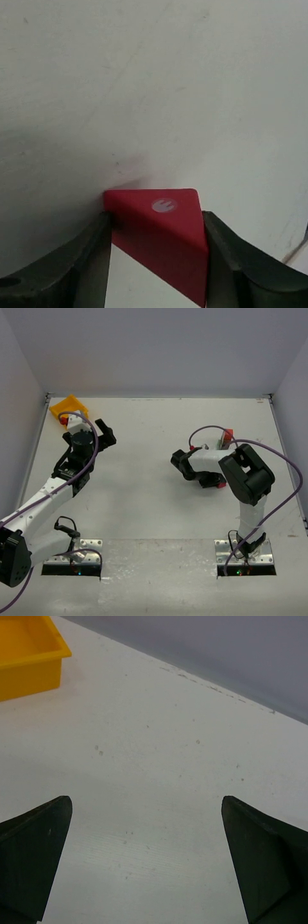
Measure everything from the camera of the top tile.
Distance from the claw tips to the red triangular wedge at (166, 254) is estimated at 1.1 in.
